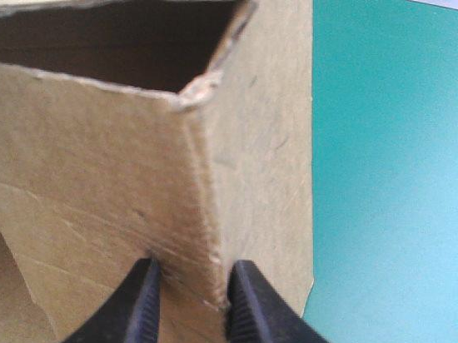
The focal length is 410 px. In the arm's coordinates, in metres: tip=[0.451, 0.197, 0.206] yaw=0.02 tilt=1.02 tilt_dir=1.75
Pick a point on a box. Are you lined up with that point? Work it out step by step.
Box: at (92, 150)
Spot straight below the gripper: (195, 288)
Offset right in the image ~ -0.018 m
Offset up in the image ~ 0.021 m
Image right, in the arm's axes = (cos(yaw), sin(yaw)) = (cos(0.02), sin(0.02)) = (1.000, 0.020)
Image up, in the arm's axes = (-sin(yaw), cos(yaw)) = (-0.020, 1.000)
Move = offset right * image right + offset up * image up = -0.018 * (1.000, 0.020) + 0.021 * (-0.020, 1.000) = (-0.018, 0.021) m
New position = tip + move = (0.451, 0.197) + (-0.018, 0.021) = (0.433, 0.218) m
Distance to move = sqrt((-0.018)**2 + 0.021**2) = 0.028 m
Lined up (within 0.02 m)? 0.028 >= 0.02, so no
